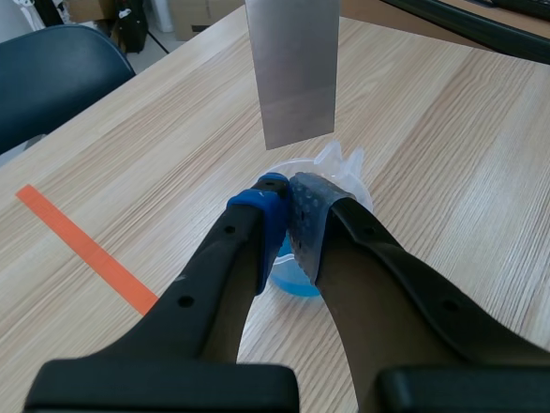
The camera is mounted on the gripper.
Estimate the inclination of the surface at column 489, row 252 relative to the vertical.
90 degrees

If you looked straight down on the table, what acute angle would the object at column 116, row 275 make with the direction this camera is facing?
49 degrees

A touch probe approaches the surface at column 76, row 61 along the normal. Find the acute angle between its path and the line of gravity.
56 degrees

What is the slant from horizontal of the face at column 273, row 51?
89 degrees

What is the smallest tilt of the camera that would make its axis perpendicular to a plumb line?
52 degrees

